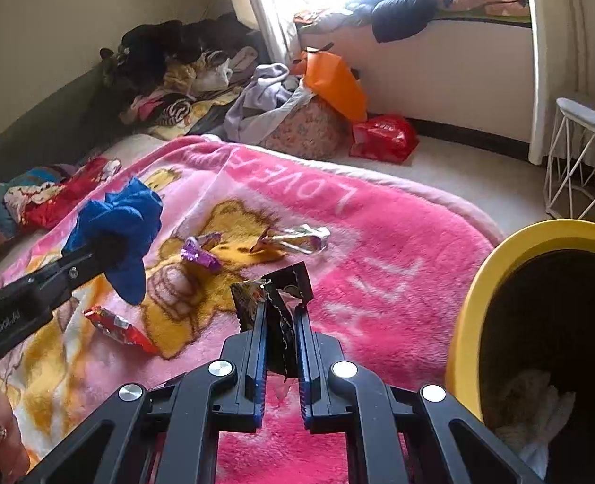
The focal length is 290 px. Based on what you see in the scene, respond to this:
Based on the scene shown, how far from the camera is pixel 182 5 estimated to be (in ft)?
5.709

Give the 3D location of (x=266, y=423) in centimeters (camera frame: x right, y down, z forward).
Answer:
(-2.0, 12.2, 16.8)

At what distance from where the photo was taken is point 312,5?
4.772ft

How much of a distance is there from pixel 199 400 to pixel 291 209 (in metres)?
0.291

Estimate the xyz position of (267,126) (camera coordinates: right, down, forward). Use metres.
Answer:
(-0.140, -0.563, 1.328)

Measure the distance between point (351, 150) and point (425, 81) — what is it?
54.7 centimetres

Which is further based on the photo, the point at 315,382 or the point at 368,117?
the point at 368,117

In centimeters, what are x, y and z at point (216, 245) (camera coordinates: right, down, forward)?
(-9.4, 0.4, 32.8)

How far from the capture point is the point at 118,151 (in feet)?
4.016

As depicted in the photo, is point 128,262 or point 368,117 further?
point 368,117

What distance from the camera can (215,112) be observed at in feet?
4.973

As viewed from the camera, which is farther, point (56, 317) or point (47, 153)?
point (47, 153)

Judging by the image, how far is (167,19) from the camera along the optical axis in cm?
172.3

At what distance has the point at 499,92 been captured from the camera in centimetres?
93.0

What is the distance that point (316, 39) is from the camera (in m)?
1.423

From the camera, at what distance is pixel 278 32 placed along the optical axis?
1421 mm

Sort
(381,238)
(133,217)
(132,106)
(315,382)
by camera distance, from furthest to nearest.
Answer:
(132,106) > (381,238) > (133,217) > (315,382)

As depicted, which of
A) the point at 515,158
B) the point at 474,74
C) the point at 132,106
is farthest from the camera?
the point at 132,106

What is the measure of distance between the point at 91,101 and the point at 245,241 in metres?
2.068

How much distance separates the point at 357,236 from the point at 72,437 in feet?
0.886

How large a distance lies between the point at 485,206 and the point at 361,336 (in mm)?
1016

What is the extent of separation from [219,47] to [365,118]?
3.201 feet

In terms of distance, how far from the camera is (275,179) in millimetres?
389
